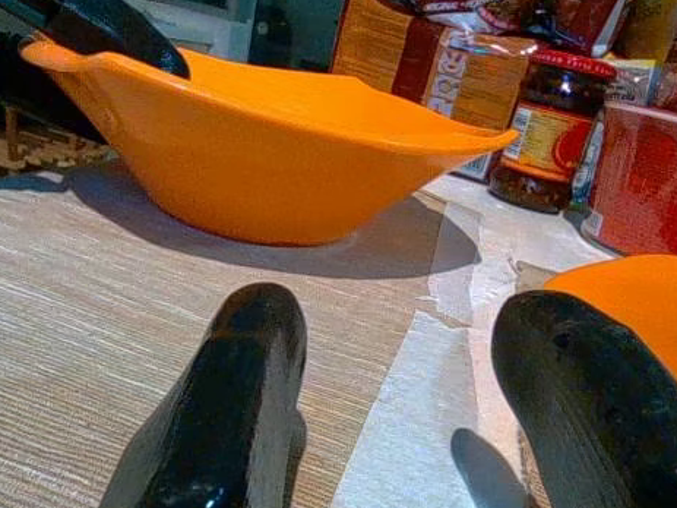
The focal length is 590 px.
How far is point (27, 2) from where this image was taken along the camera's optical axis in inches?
7.57

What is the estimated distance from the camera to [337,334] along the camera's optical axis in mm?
173

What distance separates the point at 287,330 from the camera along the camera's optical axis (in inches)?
3.64

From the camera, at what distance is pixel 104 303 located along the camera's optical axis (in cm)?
15.9

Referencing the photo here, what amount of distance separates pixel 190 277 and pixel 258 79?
183mm

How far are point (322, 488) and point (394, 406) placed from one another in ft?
0.122

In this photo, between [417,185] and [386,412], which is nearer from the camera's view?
[386,412]

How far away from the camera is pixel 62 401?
11.8 centimetres

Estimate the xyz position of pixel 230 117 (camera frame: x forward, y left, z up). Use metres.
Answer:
(0.172, 0.031, 0.039)

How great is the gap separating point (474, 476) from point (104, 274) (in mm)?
117

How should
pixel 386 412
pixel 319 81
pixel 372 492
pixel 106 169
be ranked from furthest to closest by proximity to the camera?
pixel 319 81
pixel 106 169
pixel 386 412
pixel 372 492

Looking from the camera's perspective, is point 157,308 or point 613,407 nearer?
point 613,407

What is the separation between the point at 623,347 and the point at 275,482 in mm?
50

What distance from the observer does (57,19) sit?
0.199m

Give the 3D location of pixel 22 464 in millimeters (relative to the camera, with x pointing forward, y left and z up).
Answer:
(101, 53, -36)

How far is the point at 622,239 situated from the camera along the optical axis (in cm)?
35.1

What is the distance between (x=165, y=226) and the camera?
0.224 meters

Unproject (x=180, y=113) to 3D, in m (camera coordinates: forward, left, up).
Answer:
(0.174, 0.045, 0.040)

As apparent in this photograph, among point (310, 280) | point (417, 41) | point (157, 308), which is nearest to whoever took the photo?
point (157, 308)

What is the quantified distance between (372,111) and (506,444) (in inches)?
9.11

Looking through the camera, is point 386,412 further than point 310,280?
No

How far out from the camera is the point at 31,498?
9.5 centimetres

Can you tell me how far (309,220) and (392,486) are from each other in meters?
0.120
